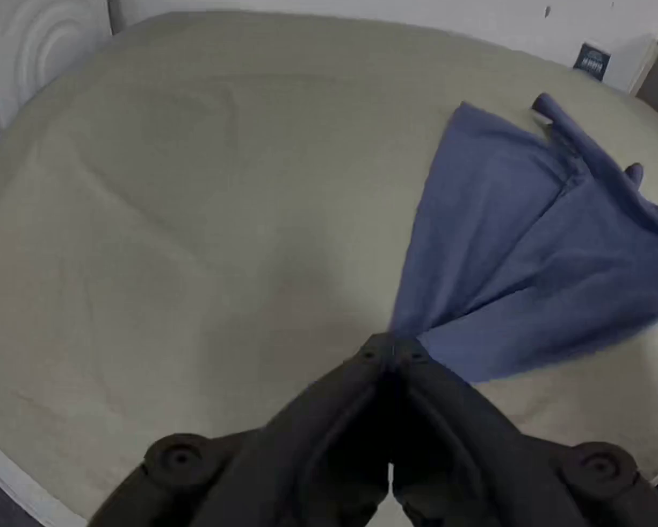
Assess if the spot at (579,87) is at a larger distance from the camera than the spot at (543,229).
=> yes
How far would I have to move to get from the spot at (539,427) to the spot at (579,87) in a straight line?
=> roughly 94.1 cm
Say whether the spot at (482,64) is located less than 100 cm from the camera that shot this.
=> yes
How much distance lies between the spot at (377,323) and the spot at (543,229), point to point?
=> roughly 19.9 cm
Is the spot at (437,7) more remote from the camera than the spot at (539,427)?
=> yes
